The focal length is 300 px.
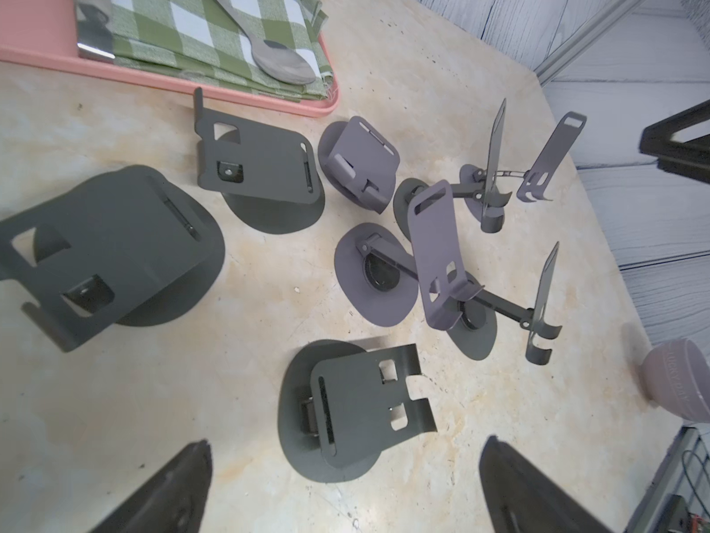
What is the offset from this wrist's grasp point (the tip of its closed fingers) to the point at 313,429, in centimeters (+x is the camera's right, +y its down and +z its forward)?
(-1.9, 3.3, 7.4)

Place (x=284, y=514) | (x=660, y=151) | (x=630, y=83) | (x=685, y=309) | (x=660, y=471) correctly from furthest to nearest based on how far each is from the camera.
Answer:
1. (x=630, y=83)
2. (x=685, y=309)
3. (x=660, y=471)
4. (x=660, y=151)
5. (x=284, y=514)

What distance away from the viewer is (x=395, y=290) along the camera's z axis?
0.835 feet

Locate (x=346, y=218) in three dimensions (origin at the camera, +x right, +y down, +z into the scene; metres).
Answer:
(-0.007, -0.036, 0.252)

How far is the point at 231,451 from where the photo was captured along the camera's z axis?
15.0cm

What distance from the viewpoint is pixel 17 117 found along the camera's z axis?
5.76 inches

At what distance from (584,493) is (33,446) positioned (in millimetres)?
452

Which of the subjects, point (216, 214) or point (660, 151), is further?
point (660, 151)

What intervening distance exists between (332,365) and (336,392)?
15 millimetres

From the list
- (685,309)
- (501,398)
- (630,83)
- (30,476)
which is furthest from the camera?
(630,83)

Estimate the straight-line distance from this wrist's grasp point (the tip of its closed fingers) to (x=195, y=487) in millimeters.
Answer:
42

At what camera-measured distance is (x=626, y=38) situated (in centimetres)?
62.4

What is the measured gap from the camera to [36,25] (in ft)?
0.54

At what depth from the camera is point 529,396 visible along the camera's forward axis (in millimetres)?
316

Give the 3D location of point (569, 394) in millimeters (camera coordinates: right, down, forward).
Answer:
(252, 142, 360)

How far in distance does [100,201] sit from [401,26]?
1.426 ft

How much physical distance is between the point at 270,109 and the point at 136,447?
0.23 metres

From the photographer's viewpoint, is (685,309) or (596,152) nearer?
(685,309)

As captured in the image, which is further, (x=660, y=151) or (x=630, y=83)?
(x=630, y=83)

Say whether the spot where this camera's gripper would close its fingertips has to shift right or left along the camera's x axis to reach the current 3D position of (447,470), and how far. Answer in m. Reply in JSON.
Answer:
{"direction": "right", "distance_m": 0.076}

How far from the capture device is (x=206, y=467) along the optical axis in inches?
3.30

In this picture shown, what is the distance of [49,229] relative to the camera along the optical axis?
12.7cm

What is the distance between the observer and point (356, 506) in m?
0.18

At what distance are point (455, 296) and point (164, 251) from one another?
7.48 inches

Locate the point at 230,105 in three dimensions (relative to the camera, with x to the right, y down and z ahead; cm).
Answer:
(-9.3, -11.1, 22.1)

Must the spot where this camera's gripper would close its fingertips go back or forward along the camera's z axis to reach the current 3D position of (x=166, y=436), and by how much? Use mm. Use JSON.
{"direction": "forward", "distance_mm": 44}

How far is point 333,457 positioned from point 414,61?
1.443ft
